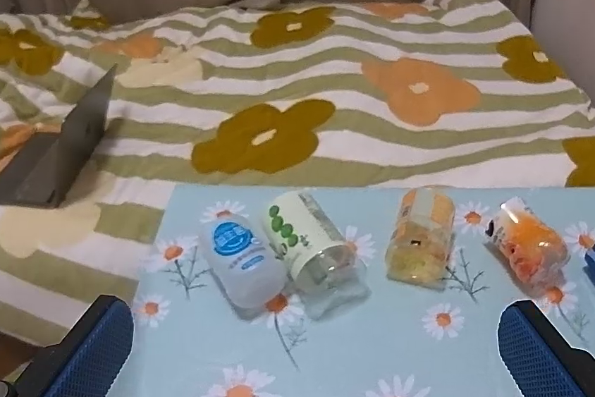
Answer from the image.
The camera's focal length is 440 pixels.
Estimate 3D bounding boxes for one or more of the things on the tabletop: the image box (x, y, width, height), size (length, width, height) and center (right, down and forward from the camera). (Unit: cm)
1. clear plastic bottle: [201, 214, 86, 100], [7.6, 5.3, 6.0], [-5.4, 6.6, 40.4] cm
2. clear plastic bottle: [486, 197, 84, 93], [9.2, 5.6, 5.8], [22.9, 5.8, 39.3] cm
3. clear plastic bottle: [262, 191, 107, 128], [10.4, 6.3, 6.1], [1.1, 5.5, 41.0] cm
4. yellow plastic bottle: [385, 188, 70, 100], [7.3, 6.0, 5.9], [12.1, 4.1, 41.8] cm

